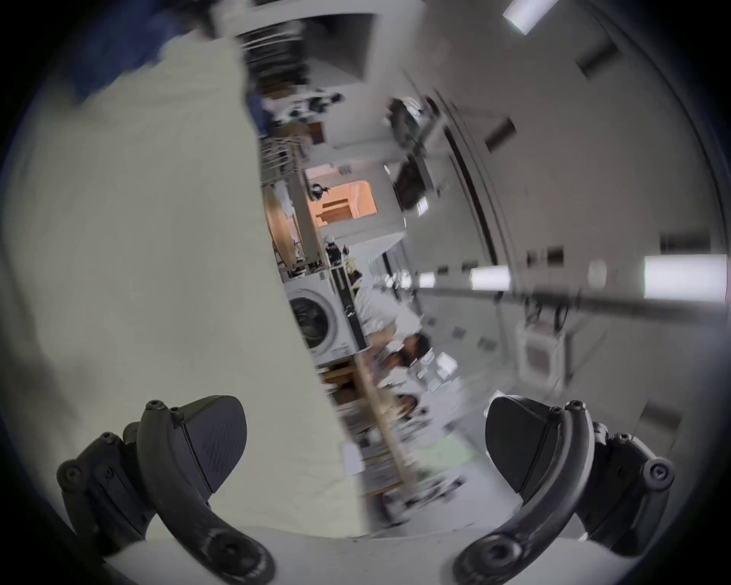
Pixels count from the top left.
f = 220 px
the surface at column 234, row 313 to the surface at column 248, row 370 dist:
0.12 metres
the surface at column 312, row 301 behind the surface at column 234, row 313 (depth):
0.98 metres
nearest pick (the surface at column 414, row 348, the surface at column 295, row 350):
the surface at column 295, row 350
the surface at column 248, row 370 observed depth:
0.38 metres
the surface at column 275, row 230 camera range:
1.48 metres
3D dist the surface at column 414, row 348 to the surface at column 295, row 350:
1.42 metres
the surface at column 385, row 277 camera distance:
8.87 metres
